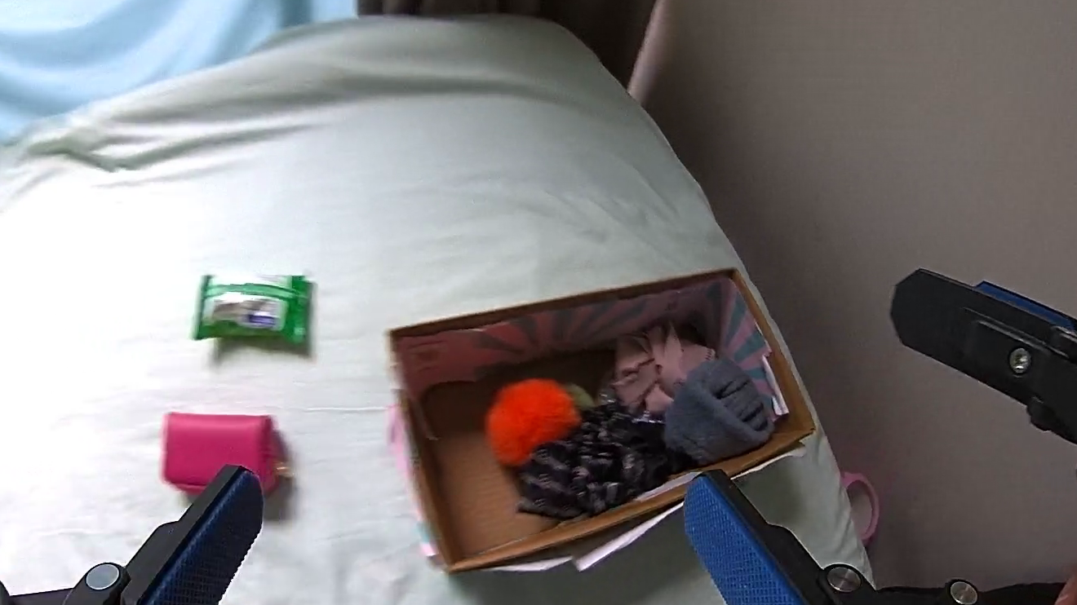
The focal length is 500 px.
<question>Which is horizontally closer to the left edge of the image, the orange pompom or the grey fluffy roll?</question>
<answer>the orange pompom</answer>
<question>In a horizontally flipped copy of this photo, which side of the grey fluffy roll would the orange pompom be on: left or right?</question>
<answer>right</answer>
